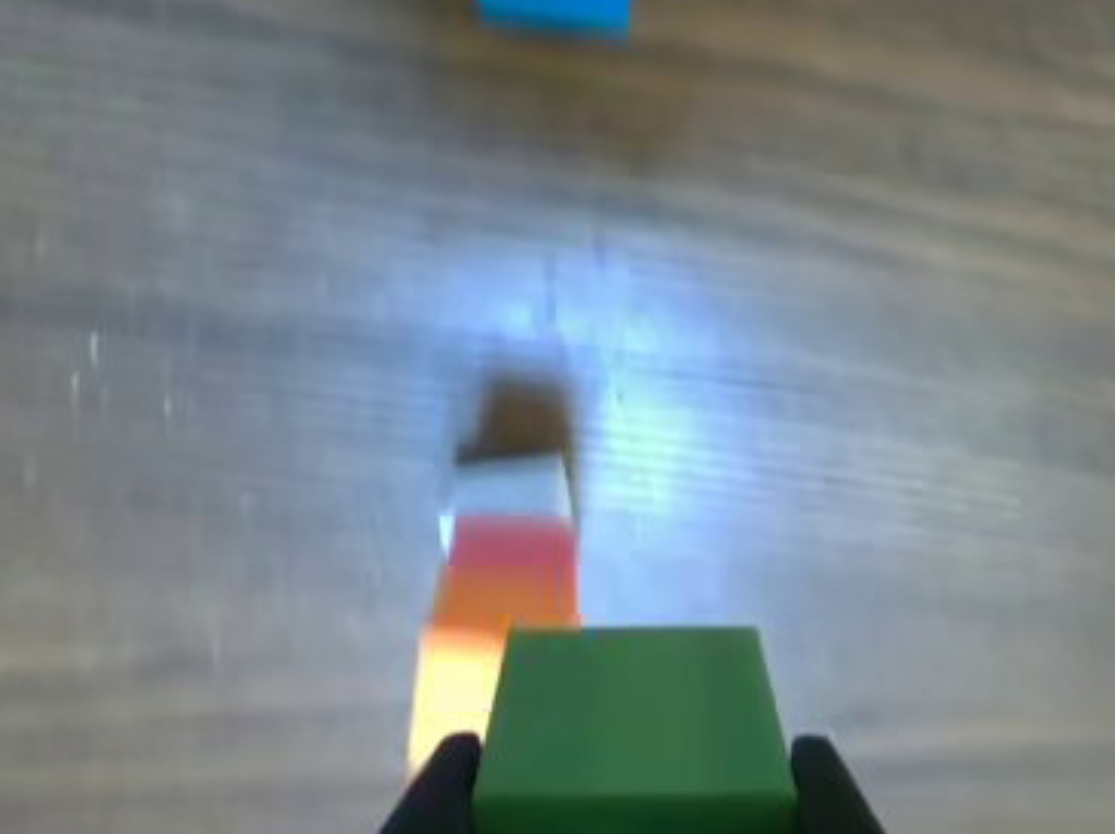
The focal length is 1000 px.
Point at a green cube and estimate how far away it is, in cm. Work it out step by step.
Pixel: (633, 795)
Opposite edges: (478, 824), (792, 824)
Size in pixels = 792 - 478 = 314 px
True size ~ 2.6 cm
Distance from the camera = focal length * true size / size in pixels = 1000 * 2.6 / 314 = 8.3 cm
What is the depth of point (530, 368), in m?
0.223
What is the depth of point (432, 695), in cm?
17.2
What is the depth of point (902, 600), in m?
0.250
